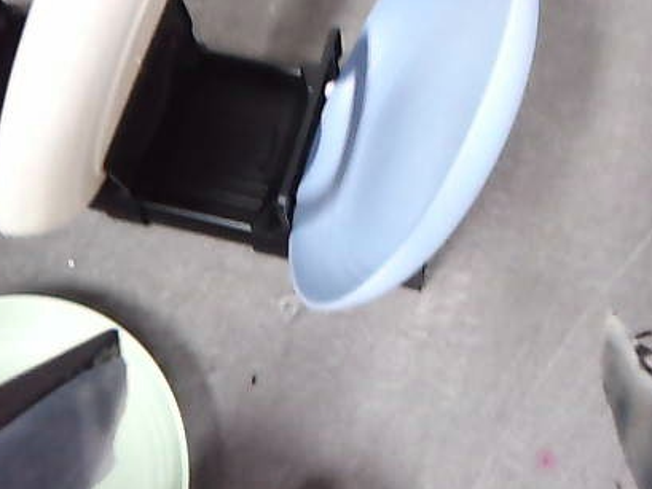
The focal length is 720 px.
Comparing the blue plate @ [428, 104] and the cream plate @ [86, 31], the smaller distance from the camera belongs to the cream plate.
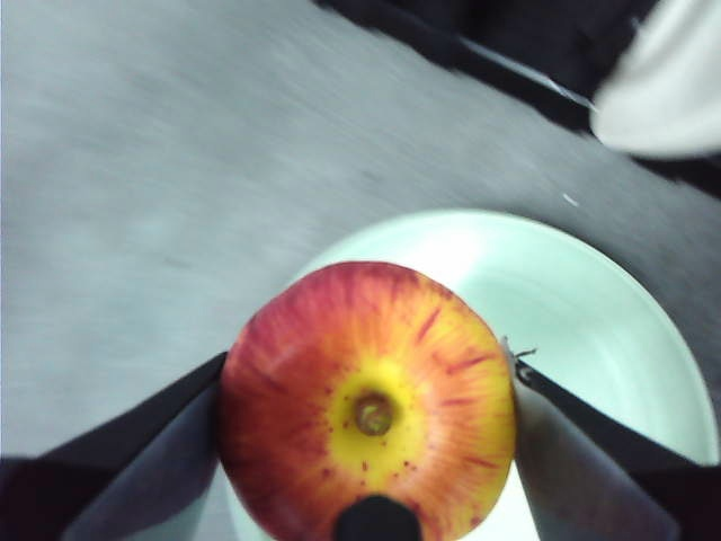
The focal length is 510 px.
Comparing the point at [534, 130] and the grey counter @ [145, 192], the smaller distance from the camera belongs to the point at [534, 130].
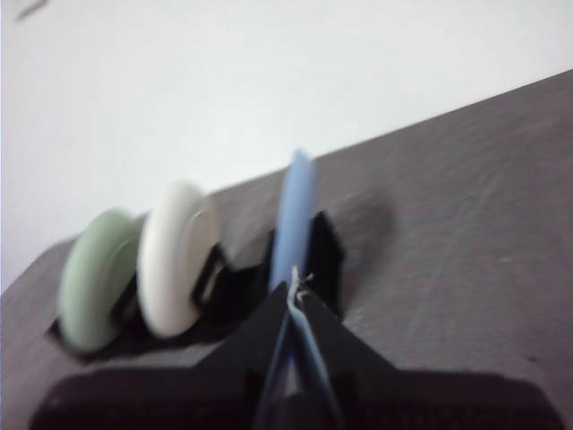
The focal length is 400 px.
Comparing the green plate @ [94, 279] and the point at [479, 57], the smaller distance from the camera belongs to the green plate @ [94, 279].
